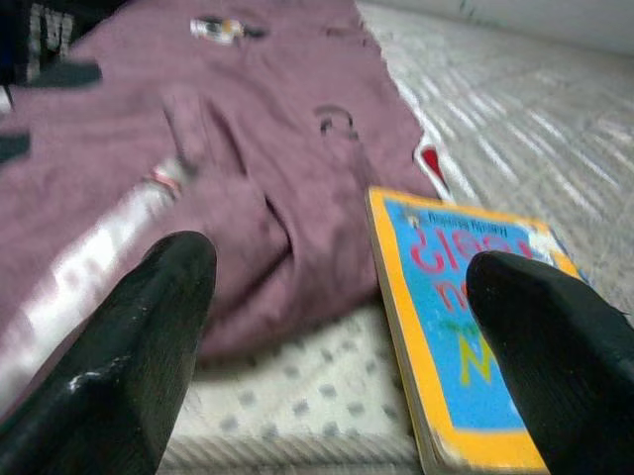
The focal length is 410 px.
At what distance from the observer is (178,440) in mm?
177

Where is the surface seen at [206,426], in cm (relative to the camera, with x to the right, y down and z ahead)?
(-5.0, 8.7, 18.3)

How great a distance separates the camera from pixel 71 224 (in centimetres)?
23.4

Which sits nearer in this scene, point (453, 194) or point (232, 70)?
point (453, 194)

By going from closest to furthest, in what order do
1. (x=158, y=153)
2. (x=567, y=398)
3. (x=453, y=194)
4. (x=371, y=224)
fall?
(x=567, y=398) → (x=371, y=224) → (x=158, y=153) → (x=453, y=194)

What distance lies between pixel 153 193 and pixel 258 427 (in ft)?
0.443

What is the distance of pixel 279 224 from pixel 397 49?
2.533ft

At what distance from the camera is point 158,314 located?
0.219ft

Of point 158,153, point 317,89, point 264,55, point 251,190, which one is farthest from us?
point 264,55

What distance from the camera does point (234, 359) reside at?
0.206 m

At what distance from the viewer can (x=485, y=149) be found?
1.681ft

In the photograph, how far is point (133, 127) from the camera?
337mm

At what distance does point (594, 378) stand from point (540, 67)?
112.5 centimetres

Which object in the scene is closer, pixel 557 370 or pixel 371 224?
pixel 557 370

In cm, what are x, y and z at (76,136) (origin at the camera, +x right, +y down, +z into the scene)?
(-18.7, -7.8, 31.7)

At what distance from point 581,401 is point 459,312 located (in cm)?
17.7

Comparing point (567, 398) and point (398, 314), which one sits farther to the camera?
point (398, 314)

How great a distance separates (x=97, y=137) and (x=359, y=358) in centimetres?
26.1

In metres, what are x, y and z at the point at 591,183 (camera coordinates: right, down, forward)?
(0.337, -0.063, 0.487)

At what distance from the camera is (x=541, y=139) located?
0.578 meters

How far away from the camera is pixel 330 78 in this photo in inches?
20.61

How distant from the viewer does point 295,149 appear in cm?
25.3

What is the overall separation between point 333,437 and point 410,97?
1.780ft
